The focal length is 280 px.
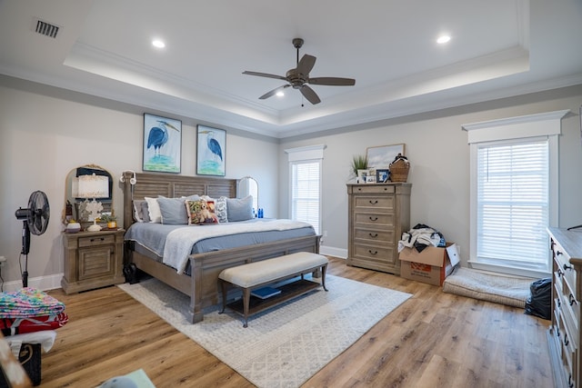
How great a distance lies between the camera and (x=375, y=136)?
5.00 m

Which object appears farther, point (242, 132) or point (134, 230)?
point (242, 132)

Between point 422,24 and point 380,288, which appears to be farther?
point 380,288

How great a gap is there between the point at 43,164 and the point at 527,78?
6.09 m

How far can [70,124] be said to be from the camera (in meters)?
3.66

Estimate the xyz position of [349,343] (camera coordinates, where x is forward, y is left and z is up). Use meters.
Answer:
(2.28, -0.48, -1.24)

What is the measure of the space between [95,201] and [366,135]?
14.6 ft

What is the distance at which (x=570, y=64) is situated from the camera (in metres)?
3.02

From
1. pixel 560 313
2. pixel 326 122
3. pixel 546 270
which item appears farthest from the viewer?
pixel 326 122

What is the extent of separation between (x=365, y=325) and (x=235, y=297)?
140 cm

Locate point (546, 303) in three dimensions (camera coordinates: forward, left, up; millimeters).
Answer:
(2752, -2549, -1096)

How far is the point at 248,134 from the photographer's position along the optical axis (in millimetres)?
5895

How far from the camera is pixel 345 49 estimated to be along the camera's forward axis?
10.9 feet

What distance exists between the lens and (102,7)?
8.42 ft

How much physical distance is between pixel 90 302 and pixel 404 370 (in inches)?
128

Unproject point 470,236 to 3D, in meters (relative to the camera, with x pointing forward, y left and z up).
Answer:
(3.98, -2.59, -0.62)

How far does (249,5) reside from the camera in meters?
2.54

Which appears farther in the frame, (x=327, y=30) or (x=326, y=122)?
(x=326, y=122)

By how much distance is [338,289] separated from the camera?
3.56 m

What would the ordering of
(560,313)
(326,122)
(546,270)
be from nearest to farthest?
(560,313) < (546,270) < (326,122)

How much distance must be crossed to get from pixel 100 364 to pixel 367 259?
3.69 m

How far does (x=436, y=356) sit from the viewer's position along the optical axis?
212 cm

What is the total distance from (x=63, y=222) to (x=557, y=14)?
18.2 feet
